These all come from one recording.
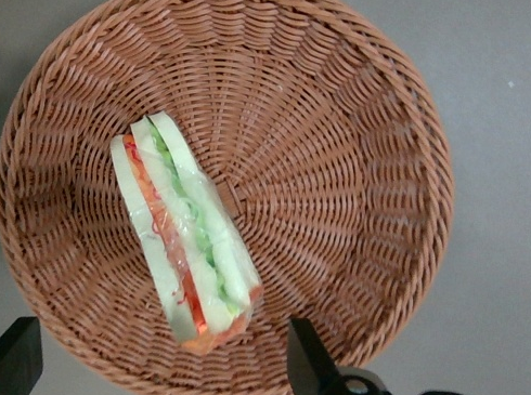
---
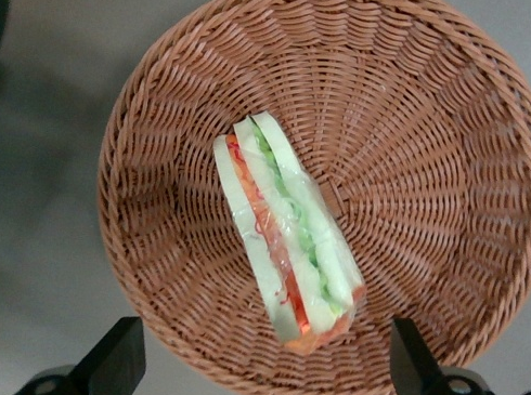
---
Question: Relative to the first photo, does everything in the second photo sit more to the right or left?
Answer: right

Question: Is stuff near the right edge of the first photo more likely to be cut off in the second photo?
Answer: yes

